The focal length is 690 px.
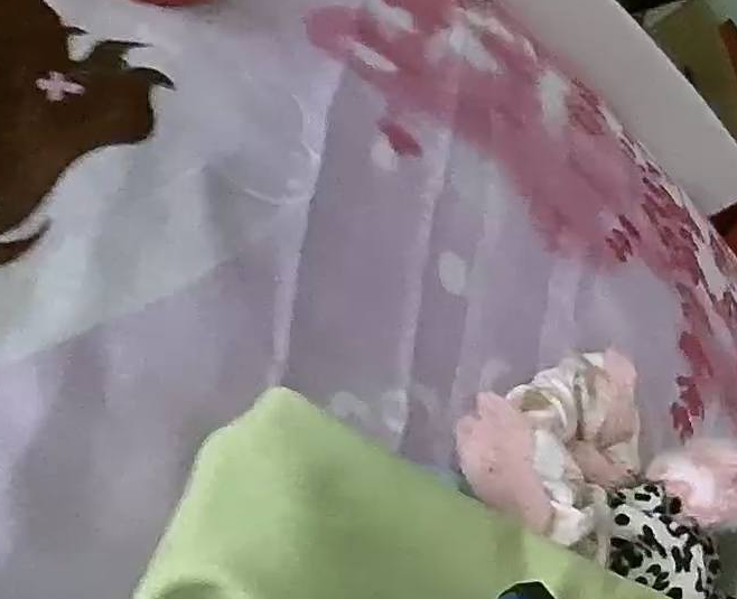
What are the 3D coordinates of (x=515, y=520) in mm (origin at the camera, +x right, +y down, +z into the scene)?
(35, 49, 150)

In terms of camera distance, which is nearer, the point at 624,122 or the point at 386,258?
the point at 386,258

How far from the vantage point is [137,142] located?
0.517 feet

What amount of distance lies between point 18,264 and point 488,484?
0.116m

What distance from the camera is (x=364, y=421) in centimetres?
16.5

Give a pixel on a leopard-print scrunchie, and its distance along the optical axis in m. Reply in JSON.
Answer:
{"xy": [664, 550], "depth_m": 0.162}

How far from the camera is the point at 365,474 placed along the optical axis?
0.402 feet

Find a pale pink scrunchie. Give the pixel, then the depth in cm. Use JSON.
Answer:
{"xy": [558, 427], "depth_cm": 17.1}

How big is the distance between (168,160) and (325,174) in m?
0.047

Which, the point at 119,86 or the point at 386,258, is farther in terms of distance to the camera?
the point at 386,258

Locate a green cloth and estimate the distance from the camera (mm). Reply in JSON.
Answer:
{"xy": [311, 598], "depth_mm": 105}

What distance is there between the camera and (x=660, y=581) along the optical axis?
0.159 m

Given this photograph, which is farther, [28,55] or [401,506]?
[28,55]

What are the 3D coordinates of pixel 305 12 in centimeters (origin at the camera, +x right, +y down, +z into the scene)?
(-1.7, -9.7, 21.9)

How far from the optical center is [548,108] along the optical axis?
0.294m

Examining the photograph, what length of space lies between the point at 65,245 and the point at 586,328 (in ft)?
0.590

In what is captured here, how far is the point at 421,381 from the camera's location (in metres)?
0.183

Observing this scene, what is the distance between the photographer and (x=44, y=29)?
6.15 inches

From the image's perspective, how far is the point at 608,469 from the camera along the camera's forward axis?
0.181m

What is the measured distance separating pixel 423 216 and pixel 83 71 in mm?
106
